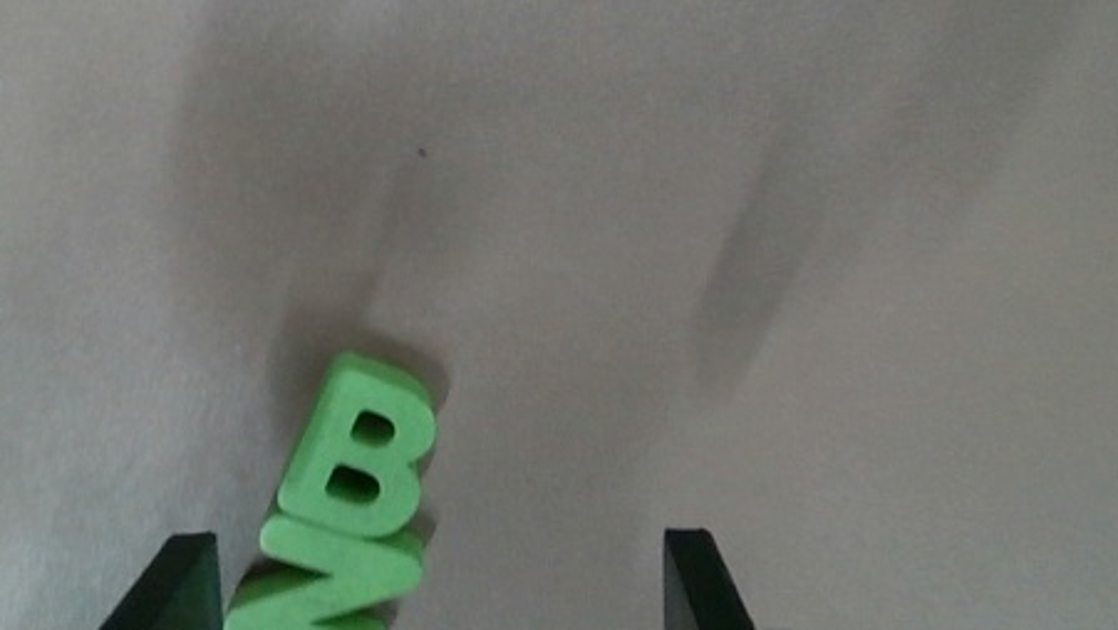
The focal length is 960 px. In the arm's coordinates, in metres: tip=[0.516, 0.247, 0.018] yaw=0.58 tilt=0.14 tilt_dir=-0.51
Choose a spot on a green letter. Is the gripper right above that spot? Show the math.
Green letter: at (313, 621)
Going straight down, the gripper lands at: (439, 492)
Offset right in the picture ~ -0.025 m
Offset up in the picture ~ -0.022 m
Picture right, in the arm's axes = (cos(yaw), sin(yaw)) = (cos(0.58), sin(0.58)) = (0.836, 0.548)
Picture up, in the arm's axes = (-sin(yaw), cos(yaw)) = (-0.548, 0.836)
Move = offset right * picture right + offset up * picture up = -0.025 * (0.836, 0.548) + (-0.022) * (-0.548, 0.836) = (-0.009, -0.032) m
New position = tip + move = (0.516, 0.247) + (-0.009, -0.032) = (0.507, 0.215) m
Distance to move = sqrt((-0.009)**2 + (-0.032)**2) = 0.033 m
Lined up (within 0.02 m)? 0.033 >= 0.02, so no
